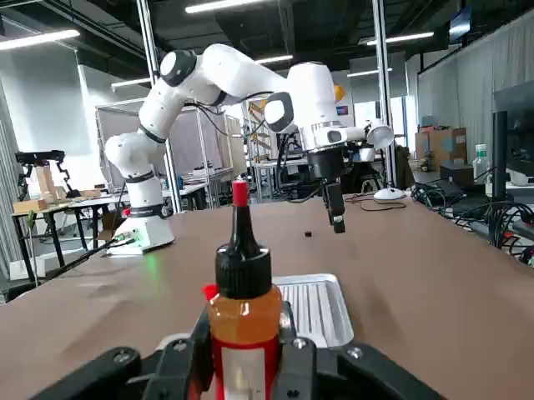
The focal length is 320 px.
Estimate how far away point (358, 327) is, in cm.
51.6
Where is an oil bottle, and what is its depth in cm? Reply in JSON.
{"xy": [244, 312], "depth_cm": 11.4}
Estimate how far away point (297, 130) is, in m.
0.729
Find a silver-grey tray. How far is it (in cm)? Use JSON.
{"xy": [314, 295], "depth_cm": 63.3}
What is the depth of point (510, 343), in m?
0.435
